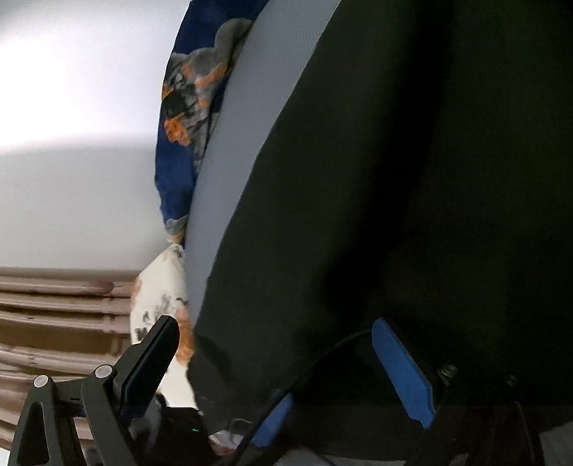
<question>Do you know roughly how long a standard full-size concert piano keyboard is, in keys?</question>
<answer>88 keys</answer>
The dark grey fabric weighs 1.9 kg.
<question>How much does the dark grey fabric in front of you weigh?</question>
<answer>1.9 kg</answer>
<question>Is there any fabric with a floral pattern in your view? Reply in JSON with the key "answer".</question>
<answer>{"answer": "yes"}</answer>
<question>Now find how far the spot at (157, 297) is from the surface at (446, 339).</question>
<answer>84.8 cm.</answer>
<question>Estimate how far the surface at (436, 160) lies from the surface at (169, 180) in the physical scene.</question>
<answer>59.7 cm.</answer>
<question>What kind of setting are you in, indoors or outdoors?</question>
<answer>Indoors</answer>
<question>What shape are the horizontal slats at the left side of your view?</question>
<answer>Long and narrow</answer>
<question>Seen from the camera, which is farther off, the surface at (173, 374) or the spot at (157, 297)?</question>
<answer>The spot at (157, 297).</answer>
